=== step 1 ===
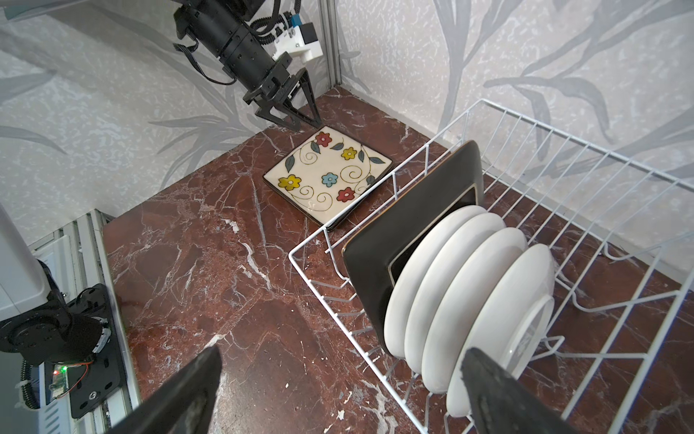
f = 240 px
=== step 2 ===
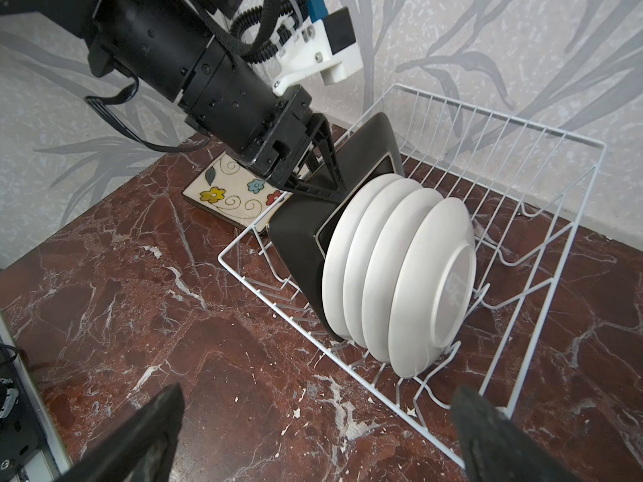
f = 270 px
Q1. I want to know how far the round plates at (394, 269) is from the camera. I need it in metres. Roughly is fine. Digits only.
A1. 0.25

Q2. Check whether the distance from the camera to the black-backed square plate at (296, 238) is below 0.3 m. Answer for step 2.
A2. yes

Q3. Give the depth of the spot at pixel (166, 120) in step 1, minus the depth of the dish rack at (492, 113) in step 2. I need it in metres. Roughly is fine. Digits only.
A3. 0.11

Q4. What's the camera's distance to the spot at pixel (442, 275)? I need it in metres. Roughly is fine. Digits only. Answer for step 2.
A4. 0.27

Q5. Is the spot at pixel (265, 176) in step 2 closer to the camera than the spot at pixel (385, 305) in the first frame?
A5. yes

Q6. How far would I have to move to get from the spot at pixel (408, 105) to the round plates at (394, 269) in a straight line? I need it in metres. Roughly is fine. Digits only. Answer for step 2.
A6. 0.43

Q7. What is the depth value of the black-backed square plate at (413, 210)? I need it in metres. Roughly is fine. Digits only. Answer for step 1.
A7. 0.24

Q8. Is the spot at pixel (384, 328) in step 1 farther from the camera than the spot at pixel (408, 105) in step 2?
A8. no

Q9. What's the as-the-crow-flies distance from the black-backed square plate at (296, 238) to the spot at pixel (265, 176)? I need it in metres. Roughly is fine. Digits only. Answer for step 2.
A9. 0.06

